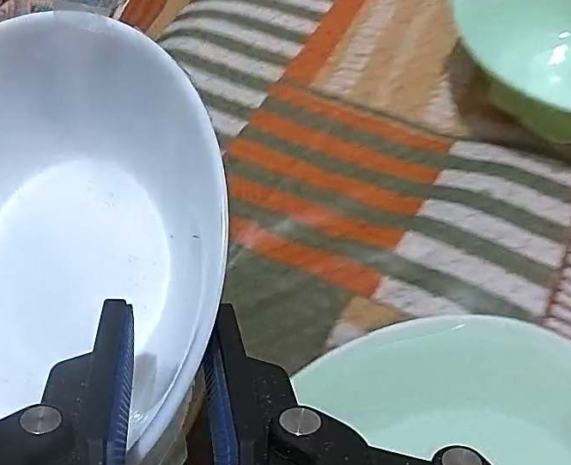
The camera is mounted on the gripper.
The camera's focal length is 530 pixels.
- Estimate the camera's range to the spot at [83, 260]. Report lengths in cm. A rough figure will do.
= 15
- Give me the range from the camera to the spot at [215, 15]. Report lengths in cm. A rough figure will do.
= 37
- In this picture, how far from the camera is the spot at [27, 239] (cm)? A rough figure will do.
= 16
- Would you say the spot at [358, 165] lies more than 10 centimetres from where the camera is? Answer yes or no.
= Yes
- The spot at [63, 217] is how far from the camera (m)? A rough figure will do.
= 0.16
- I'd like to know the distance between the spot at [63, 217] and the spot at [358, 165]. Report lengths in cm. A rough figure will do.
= 17
